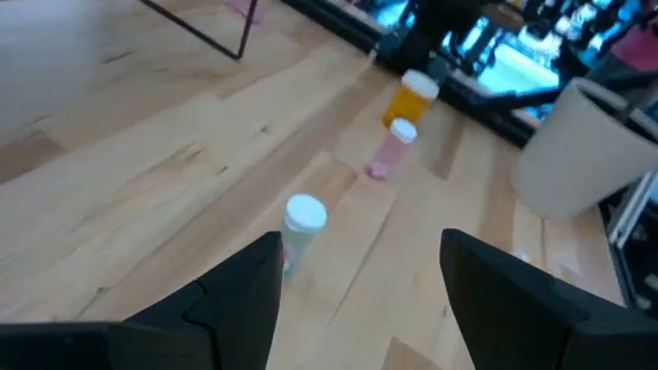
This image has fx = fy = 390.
Which is closer to the camera if you compare pixel (625,139) and pixel (257,10)? Reply in plain English. Looking at pixel (625,139) and pixel (257,10), what sits nearer the lens is pixel (625,139).
Does pixel (514,318) appear closer to the camera than pixel (318,325) in this picture? Write 1 for yes and 0 for no. 1
Guess how far pixel (438,321) is from the lens. Give it in metres. Roughly is fine. Reply in plain English. Measured from the camera, pixel (438,321) is 0.30 meters away.
What's the camera depth reading for pixel (262,201) (metres)? Roughly is fine. Reply in plain English. Pixel (262,201) lies at roughly 0.31 meters from the camera.
So how far is pixel (625,139) from pixel (514,318) (metres)? Roughly is fine. Reply in plain English. The straight-line distance between pixel (625,139) and pixel (514,318) is 0.42 meters.
dist pixel (257,10) to pixel (262,201) (metres)? Roughly is fine. Reply in plain English. Pixel (262,201) lies at a distance from pixel (257,10) of about 0.39 meters.
In this picture, how far from the camera is pixel (68,114) (metres)? Roughly is fine. Reply in plain English. From the viewpoint of this photo, pixel (68,114) is 0.30 meters away.
